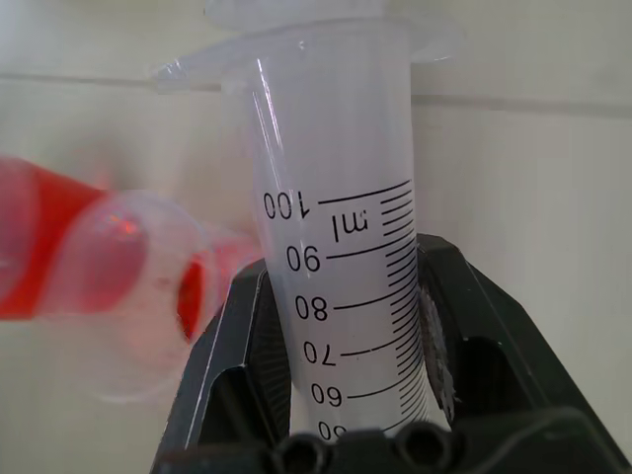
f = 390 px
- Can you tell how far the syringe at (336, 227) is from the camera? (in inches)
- 2.8 in
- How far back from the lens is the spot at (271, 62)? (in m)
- 0.068 m
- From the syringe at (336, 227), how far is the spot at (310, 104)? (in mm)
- 22 mm
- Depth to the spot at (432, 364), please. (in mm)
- 78 mm
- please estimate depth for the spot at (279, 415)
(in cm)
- 6.9 cm
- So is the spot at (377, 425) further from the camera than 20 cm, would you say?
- no
